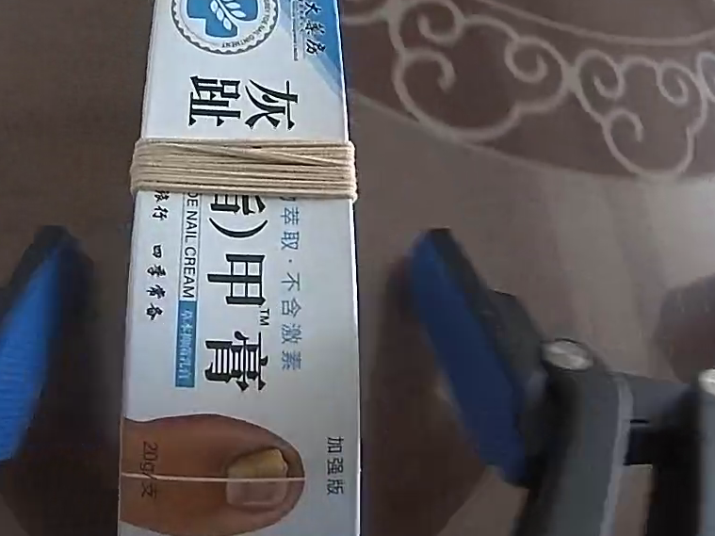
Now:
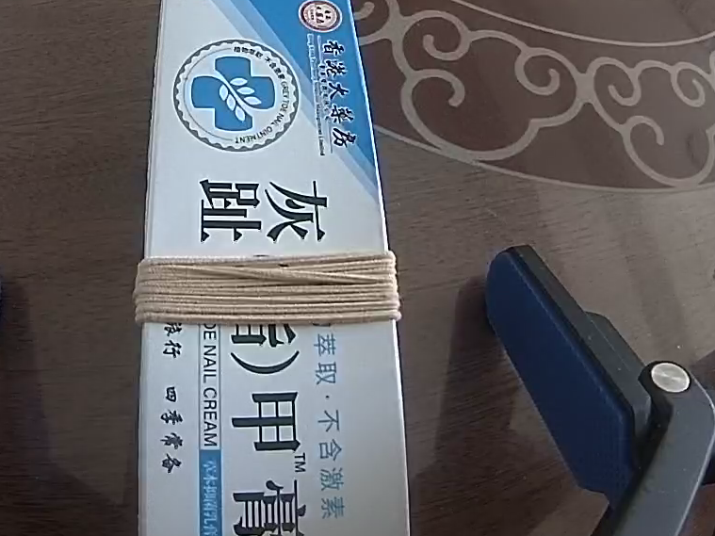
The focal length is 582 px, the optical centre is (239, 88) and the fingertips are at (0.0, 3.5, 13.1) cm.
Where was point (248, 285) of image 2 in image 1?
[227, 161]
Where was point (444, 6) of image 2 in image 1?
out of view
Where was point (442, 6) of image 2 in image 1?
out of view
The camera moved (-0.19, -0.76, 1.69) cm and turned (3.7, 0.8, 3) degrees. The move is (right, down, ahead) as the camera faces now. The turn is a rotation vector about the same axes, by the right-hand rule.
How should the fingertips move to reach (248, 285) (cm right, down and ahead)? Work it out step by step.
Match in image 1: (227, 161)
Lens distortion: too large to triangulate
Depth ≈ 8.8 cm
Right of the camera = (x - centre x) × depth / focal length = (248 - 239) × 8.8 / 582 = 0.1 cm
Down from the camera = (y - centre y) × depth / focal length = (285 - 88) × 8.8 / 582 = 3.0 cm
From the fingertips = (right, down, depth) - fingertips = (0.1, 3.0, 8.8) - (0.0, 3.5, 13.1) = (0.1, -0.5, -4.3) cm
Between the fingers? maybe
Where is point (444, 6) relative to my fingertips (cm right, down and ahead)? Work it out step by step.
Match in image 1: out of view, so can't triangulate
Depth ≈ 16.0 cm
Right of the camera ≈ 5.9 cm
Down from the camera ≈ -2.4 cm
From the fingertips = (right, down, depth) - fingertips = (5.9, -2.4, 16.0) - (0.0, 3.5, 13.1) = (5.9, -5.9, 2.9) cm
Between the fingers? no
